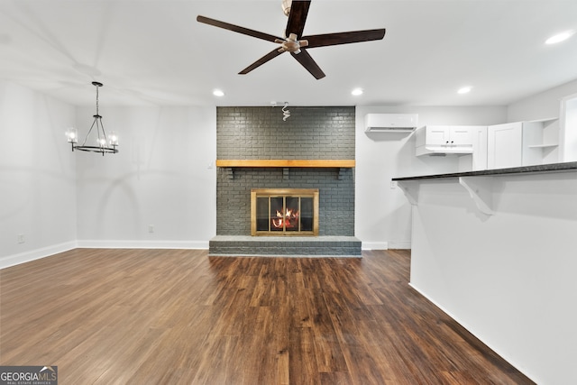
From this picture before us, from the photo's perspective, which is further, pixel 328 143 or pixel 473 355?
pixel 328 143

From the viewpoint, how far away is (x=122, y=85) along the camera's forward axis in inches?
131

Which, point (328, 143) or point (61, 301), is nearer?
point (61, 301)

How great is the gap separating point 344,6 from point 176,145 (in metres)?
3.58

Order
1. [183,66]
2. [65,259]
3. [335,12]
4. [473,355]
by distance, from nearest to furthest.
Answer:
[473,355] → [335,12] → [183,66] → [65,259]

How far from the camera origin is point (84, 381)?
1291mm

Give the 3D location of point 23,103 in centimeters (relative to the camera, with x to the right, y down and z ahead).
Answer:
(-400, -135, 340)

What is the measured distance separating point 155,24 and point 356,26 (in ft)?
6.06

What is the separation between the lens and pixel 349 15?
6.35 feet

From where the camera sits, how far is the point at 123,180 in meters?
4.23

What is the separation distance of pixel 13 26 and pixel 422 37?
12.7 ft

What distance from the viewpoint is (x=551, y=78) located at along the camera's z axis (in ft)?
10.3

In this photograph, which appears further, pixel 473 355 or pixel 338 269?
pixel 338 269

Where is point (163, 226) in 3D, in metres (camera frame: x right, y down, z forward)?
(-2.35, 0.65, 4.24)

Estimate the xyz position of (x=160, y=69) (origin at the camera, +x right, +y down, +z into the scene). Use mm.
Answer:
(-1629, -1566, 2875)

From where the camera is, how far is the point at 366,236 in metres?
4.21

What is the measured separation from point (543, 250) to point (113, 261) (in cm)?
465

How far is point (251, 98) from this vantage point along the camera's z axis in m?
3.85

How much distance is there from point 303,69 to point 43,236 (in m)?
4.77

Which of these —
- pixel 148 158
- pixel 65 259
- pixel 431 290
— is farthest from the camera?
pixel 148 158

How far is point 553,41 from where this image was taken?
2.30 m

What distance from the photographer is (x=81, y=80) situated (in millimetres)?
3182

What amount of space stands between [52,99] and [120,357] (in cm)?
455
